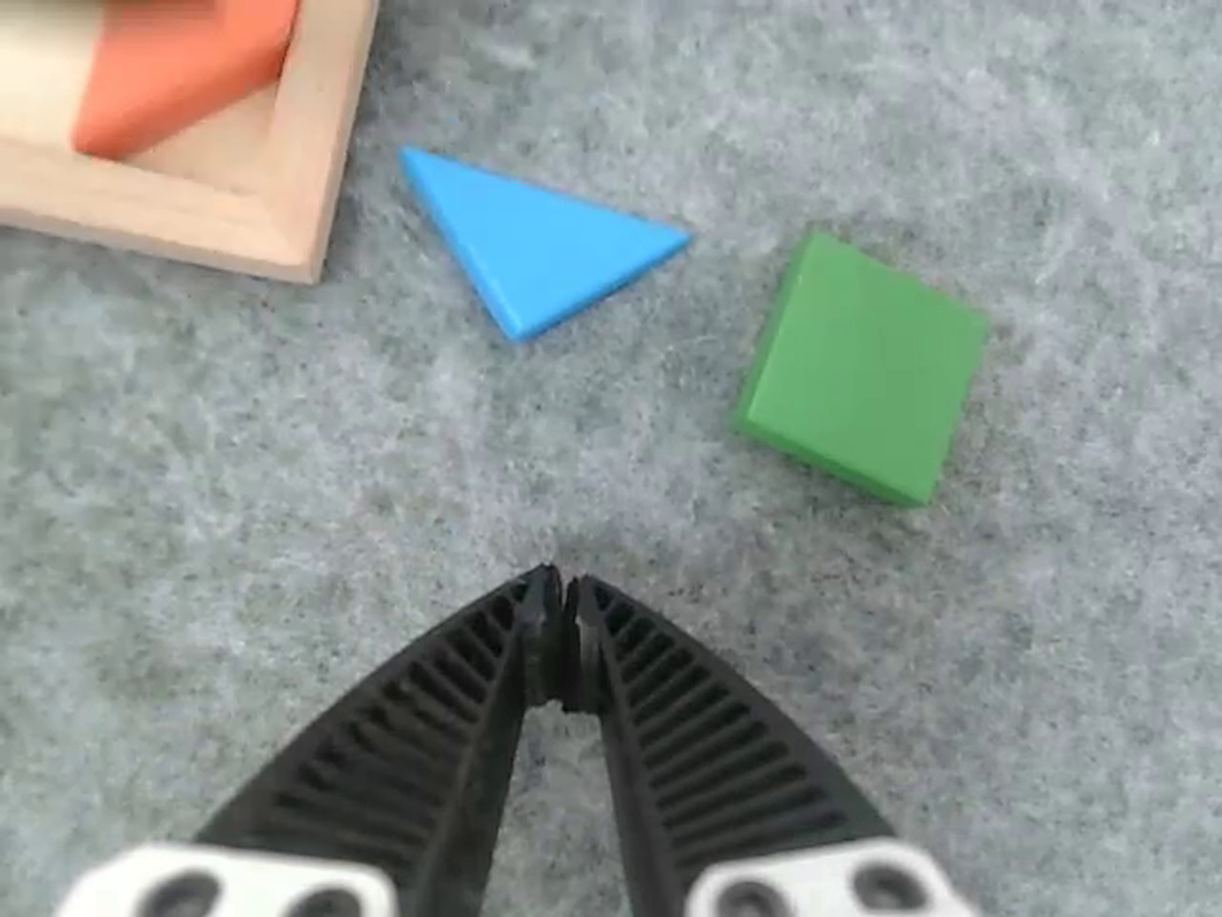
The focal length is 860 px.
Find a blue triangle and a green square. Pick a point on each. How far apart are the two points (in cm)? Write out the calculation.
Blue triangle: pixel (541, 253), depth ≈ 13.6 cm
Green square: pixel (867, 354), depth ≈ 14.3 cm
Difference across the image ≈ 5.6 cm
Depth difference = 14.3 - 13.6 = 0.7 cm
Total distance = √(difference across the image² + depth difference²) = √(5.6² + 0.7²) = 5.6 cm
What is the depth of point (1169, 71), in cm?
17.5
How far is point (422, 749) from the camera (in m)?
0.092
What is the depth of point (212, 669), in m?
0.127
